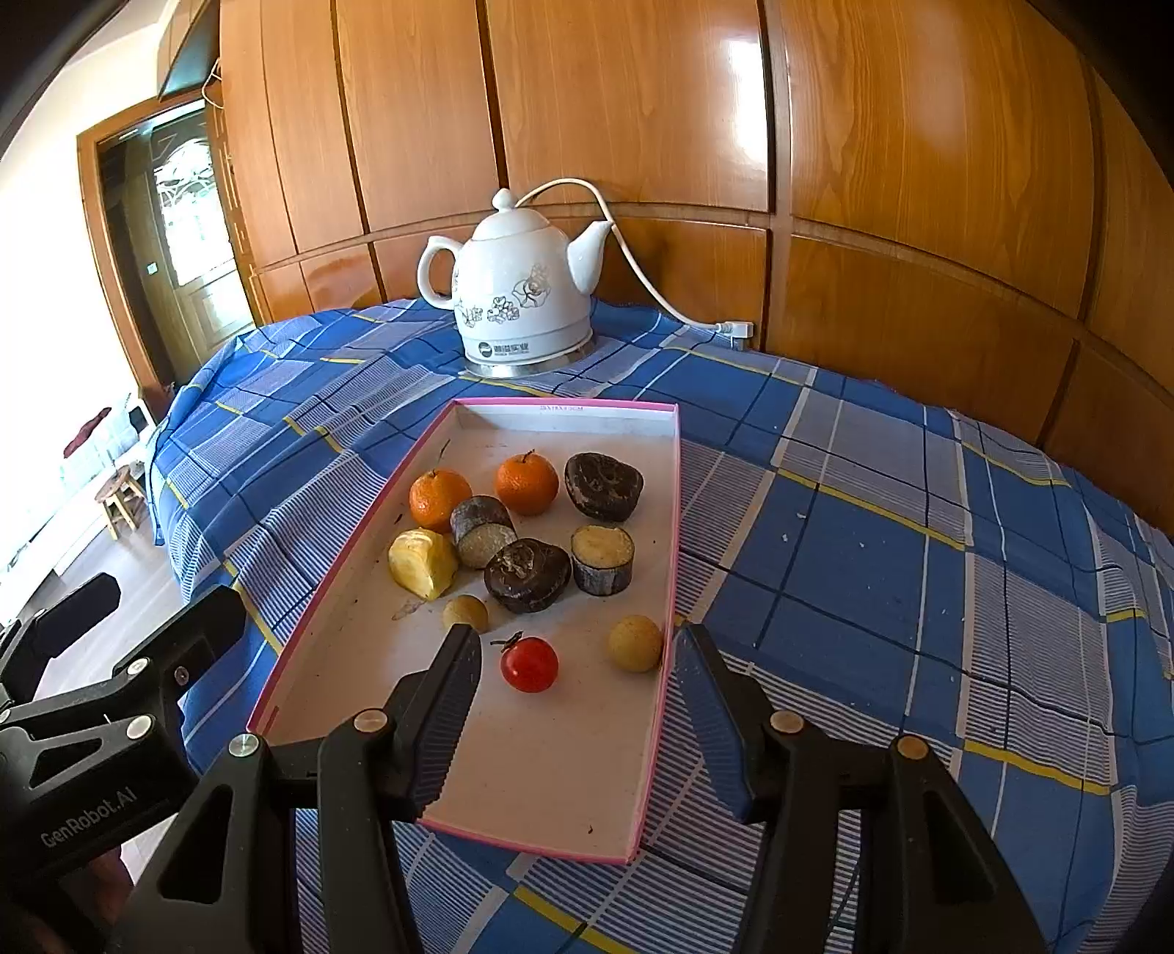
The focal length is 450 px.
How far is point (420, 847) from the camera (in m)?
0.154
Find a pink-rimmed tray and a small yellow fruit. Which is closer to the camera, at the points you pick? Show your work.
Pink-rimmed tray: at (552, 773), depth ≈ 17.5 cm
Small yellow fruit: at (633, 641), depth ≈ 19.9 cm
Comparison: 17.5 < 19.9
Answer: pink-rimmed tray
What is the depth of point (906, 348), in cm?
38.3
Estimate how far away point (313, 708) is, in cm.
19.8
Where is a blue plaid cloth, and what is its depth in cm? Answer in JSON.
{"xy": [886, 558], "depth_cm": 25.0}
